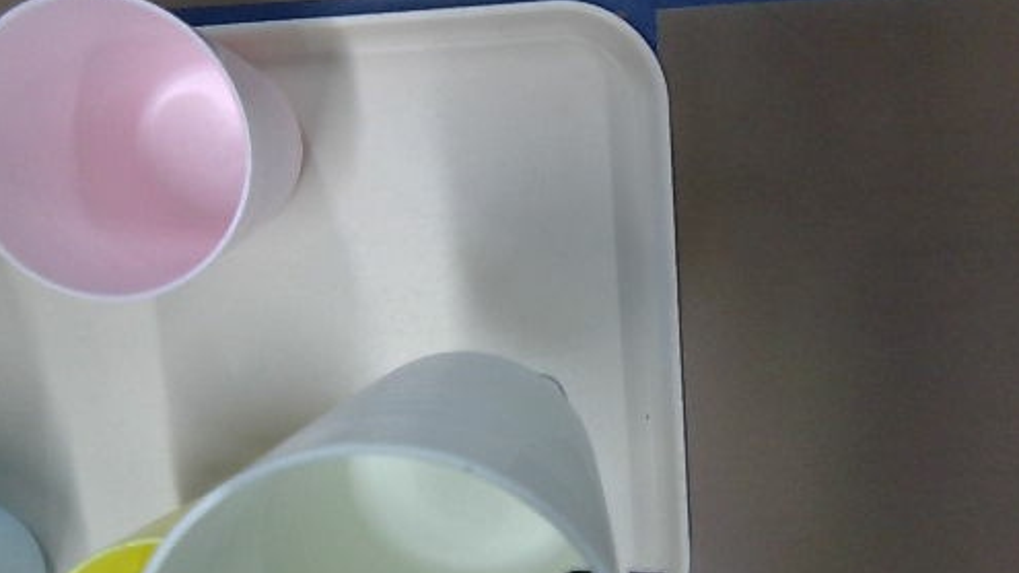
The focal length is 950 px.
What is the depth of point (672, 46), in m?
0.31
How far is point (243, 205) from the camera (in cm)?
24.0
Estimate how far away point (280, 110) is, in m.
0.30
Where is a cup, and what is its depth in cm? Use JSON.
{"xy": [120, 143], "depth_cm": 30.1}
